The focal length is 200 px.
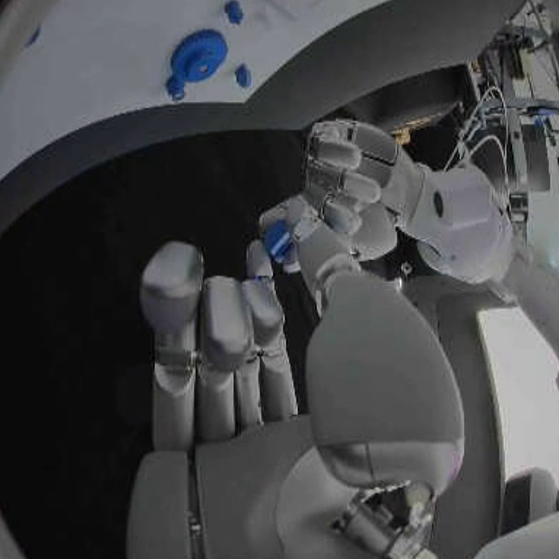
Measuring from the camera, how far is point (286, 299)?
1017 millimetres

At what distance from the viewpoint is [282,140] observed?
107.5 centimetres

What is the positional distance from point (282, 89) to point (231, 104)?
0.342ft

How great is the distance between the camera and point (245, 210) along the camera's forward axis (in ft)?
2.703

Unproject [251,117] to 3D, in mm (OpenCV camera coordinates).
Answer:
(-65, -288, 385)

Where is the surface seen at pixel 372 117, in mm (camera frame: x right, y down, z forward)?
(591, -878, 1056)

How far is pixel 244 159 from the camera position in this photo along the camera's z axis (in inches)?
33.23

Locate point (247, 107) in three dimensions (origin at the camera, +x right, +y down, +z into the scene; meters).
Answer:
(-0.066, -0.269, 0.331)

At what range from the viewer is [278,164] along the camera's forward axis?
1.018 meters

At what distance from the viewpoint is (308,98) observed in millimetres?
402

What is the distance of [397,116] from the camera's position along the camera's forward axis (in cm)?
98.9

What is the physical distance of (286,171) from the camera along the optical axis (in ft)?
3.511

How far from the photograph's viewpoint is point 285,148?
1.085 meters
